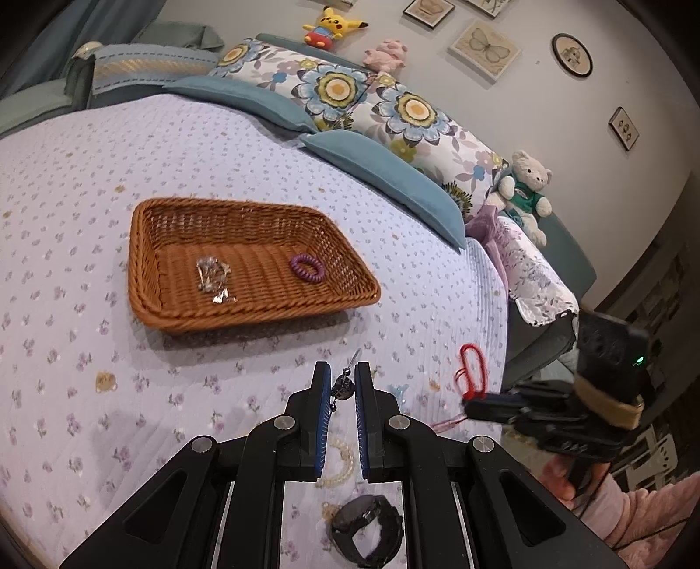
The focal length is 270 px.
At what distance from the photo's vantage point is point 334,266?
0.394 meters

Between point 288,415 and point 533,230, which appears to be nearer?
point 288,415

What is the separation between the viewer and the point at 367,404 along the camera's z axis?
0.294ft

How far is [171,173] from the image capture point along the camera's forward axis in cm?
39.1

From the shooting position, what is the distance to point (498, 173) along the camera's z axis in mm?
931

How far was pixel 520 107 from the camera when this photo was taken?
875 millimetres

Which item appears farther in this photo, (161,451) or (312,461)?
(161,451)

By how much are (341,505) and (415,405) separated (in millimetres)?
165

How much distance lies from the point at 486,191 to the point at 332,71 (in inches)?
32.24

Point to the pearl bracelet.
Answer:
(348, 464)

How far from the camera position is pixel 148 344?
203 mm

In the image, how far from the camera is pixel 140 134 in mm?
425

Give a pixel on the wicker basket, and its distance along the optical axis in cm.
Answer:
(144,280), 19.2 cm

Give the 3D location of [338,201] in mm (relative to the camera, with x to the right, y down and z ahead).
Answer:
(-15, -244, 648)

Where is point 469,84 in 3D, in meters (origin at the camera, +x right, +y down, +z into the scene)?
(0.610, -1.047, 0.895)

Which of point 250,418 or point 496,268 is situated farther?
point 496,268

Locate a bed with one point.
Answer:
[86, 306]

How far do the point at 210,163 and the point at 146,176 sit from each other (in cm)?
16.5

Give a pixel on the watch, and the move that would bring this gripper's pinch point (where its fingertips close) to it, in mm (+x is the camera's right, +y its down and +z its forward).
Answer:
(372, 529), offset (26, 179, 52)

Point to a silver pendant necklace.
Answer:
(343, 386)

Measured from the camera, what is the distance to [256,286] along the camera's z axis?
31.5 cm

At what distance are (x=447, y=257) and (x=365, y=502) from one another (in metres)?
0.711
